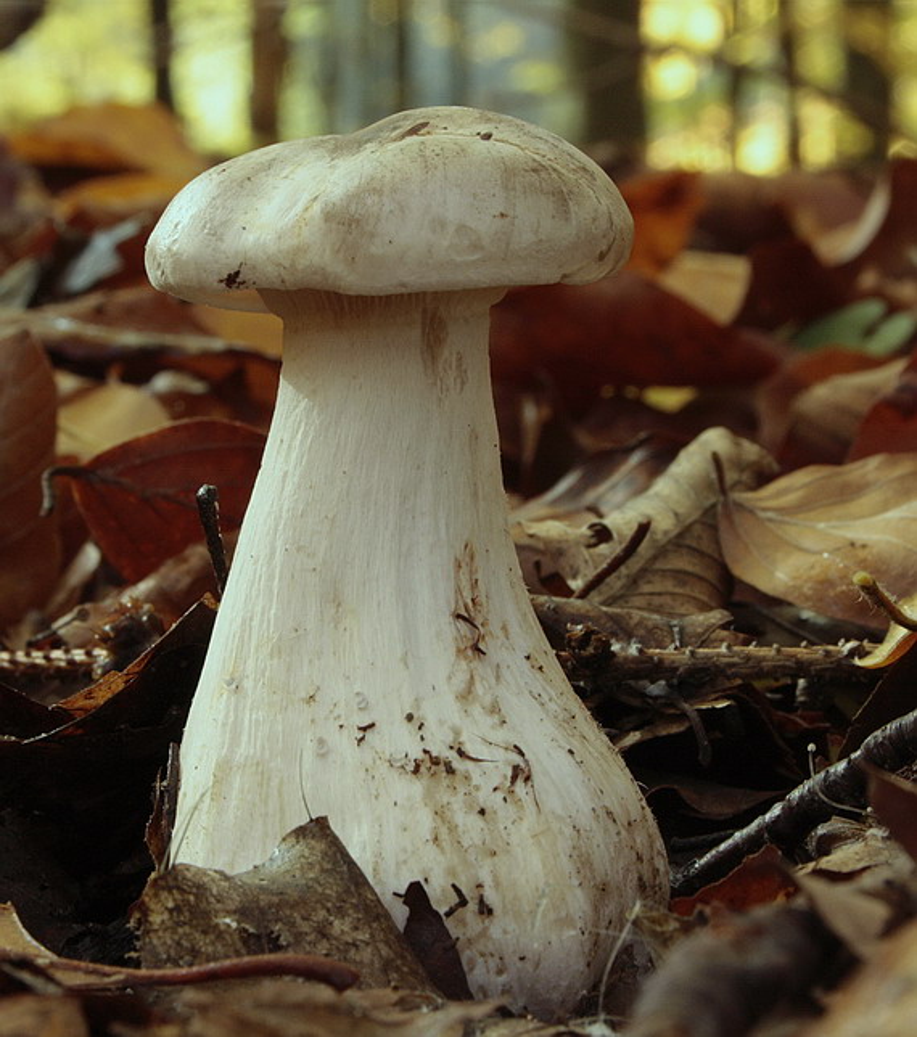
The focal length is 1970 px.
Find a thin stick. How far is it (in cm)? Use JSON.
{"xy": [190, 971], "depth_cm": 24.3}
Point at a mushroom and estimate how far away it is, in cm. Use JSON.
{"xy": [404, 545], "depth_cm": 29.4}
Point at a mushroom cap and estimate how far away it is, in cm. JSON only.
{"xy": [393, 214], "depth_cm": 26.3}
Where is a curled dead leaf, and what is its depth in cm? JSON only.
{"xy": [658, 531], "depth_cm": 38.1}
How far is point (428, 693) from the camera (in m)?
0.29
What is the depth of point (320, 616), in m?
0.29
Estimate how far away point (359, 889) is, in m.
0.27
